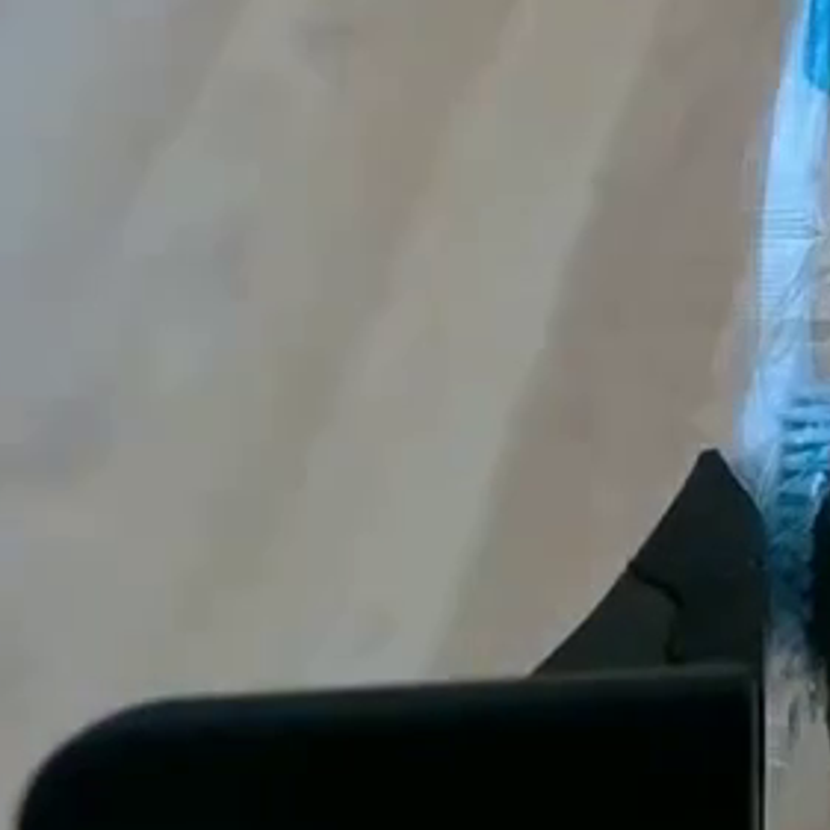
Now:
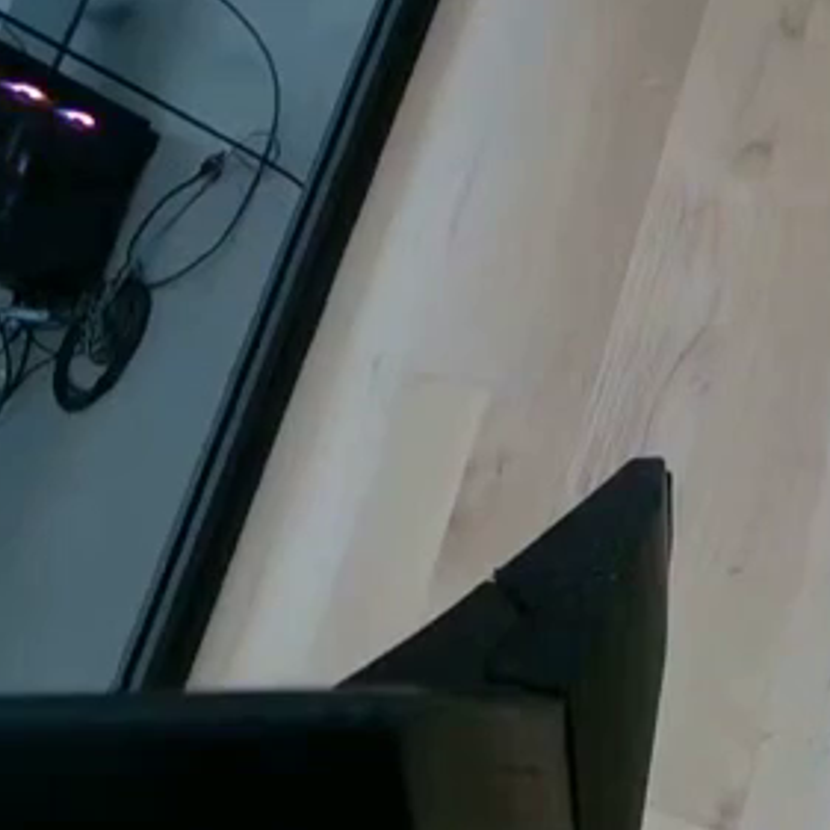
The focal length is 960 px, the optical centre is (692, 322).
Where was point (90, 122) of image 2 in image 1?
out of view
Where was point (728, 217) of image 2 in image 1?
[289, 101]
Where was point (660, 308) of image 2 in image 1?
[187, 198]
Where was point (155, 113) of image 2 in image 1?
out of view
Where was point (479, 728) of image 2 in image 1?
on the gripper
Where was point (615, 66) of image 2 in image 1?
out of view
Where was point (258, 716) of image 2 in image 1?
on the gripper
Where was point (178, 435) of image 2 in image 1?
out of view
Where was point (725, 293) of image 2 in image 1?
[267, 184]
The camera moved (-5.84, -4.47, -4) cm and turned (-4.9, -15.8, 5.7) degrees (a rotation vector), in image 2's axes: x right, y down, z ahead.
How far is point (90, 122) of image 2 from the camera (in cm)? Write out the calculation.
Match in image 1: out of view, so can't triangulate
Estimated depth ≈ 218.0 cm
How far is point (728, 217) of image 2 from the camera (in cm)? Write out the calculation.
Match in image 1: (289, 101)
Lens distortion: small
Without the rotation = (289, 101) rotated by (4.9, 15.8, -5.7) degrees = (547, 59)
Disparity in x = 547 - 728 = -181 px
Pixels from centre = 547 - 692 = -145 px
Depth = (focal length * move right - pixels from centre * move ahead) / disparity = (960 * (-5.84) - (-145) * (-4)) / (-181) = (-5606.4 - 580) / (-181) = -6186.4 / (-181) = 34.2 cm
